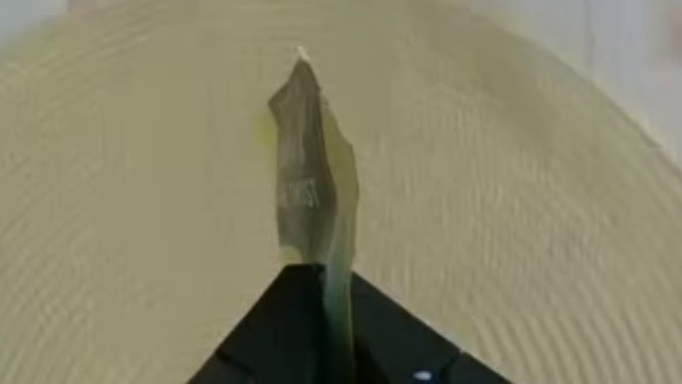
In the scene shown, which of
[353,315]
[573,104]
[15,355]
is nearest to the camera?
[353,315]

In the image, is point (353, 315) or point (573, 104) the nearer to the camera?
point (353, 315)

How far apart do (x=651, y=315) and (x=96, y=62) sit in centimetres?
21.8

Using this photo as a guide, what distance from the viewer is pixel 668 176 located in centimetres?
25.0

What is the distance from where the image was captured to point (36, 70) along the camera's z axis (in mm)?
258

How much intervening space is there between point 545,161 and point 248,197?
4.16 inches

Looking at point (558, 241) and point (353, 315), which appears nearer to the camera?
point (353, 315)

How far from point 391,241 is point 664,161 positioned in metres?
0.098

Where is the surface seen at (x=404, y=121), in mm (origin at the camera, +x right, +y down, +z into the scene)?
(22, -26, 254)

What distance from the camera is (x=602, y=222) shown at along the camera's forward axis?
0.807 ft

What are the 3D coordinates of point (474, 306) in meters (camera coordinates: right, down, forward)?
(0.044, 0.039, 0.239)

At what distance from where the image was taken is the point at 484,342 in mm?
236

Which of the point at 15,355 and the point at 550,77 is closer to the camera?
the point at 15,355

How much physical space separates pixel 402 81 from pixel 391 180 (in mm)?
38

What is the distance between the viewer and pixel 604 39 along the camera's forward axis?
0.263 meters

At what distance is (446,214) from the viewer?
246mm

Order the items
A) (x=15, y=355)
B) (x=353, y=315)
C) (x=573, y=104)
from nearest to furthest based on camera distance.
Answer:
(x=353, y=315) → (x=15, y=355) → (x=573, y=104)

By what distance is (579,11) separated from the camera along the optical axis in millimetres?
266

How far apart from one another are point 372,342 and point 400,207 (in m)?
0.167

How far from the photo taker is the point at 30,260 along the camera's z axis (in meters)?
0.240

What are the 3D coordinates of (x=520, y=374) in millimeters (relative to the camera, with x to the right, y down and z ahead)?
(58, 60, 234)

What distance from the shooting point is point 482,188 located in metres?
0.248

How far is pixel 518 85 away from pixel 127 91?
0.145 m
